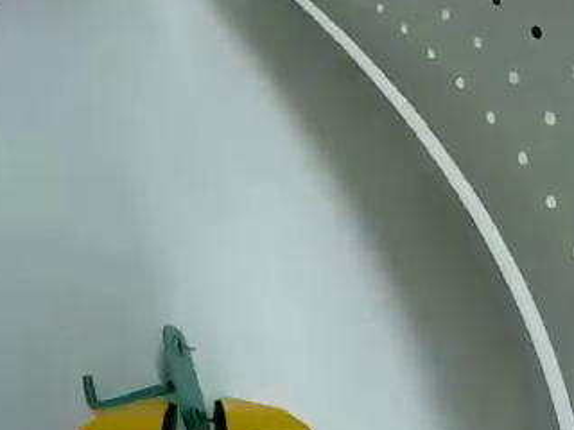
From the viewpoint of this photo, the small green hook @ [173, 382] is 122 mm away.
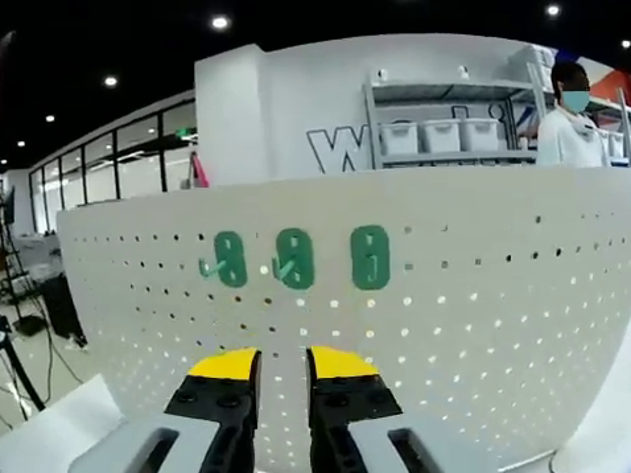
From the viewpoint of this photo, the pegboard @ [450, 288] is 178 mm away.
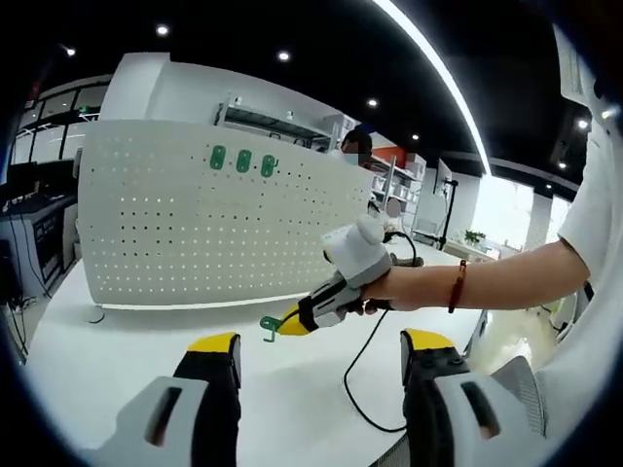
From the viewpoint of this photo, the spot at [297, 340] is 372 mm away.
